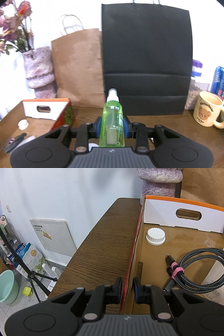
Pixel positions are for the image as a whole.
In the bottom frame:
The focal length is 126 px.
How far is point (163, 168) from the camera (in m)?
0.248
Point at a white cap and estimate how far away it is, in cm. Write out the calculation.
Location: (155, 236)
Endpoints: (145, 236), (165, 236)
Apparent size = 165 − 145 = 20 px
Physical size ≈ 3.9 cm
Distance = focal length × physical size ÷ apparent size = 126 × 3.9 ÷ 20 = 24.6 cm
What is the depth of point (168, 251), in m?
0.236
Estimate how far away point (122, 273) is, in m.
0.208
